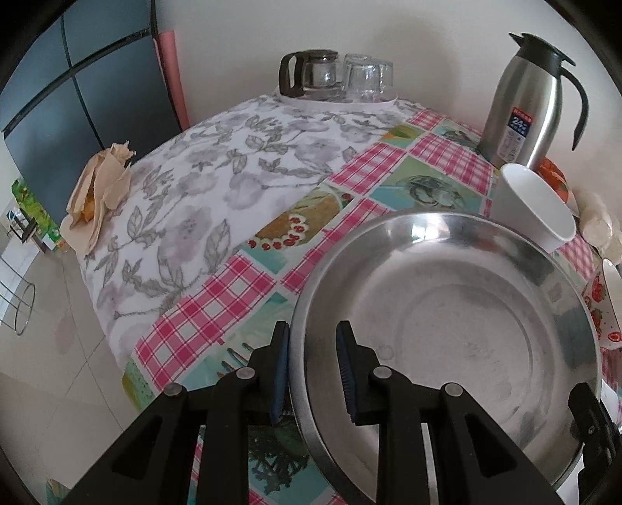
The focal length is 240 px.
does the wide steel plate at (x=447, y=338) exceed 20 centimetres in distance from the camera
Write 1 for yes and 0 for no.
0
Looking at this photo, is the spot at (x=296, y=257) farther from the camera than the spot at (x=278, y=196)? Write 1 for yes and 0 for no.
0
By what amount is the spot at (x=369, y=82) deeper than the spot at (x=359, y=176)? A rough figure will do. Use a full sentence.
The distance from the camera to the spot at (x=369, y=82) minus the distance to the spot at (x=359, y=176) comes out to 10 centimetres.
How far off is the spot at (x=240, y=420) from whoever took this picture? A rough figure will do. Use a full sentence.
From where the picture was taken, the spot at (x=240, y=420) is about 6 centimetres away.
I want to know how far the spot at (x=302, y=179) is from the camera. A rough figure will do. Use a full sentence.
As far as I can tell, the spot at (x=302, y=179) is 25 centimetres from the camera.
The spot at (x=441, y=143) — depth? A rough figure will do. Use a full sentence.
The spot at (x=441, y=143) is at a depth of 31 centimetres.
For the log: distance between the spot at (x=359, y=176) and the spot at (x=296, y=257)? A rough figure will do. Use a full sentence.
The straight-line distance between the spot at (x=359, y=176) and the spot at (x=296, y=257) is 13 centimetres.
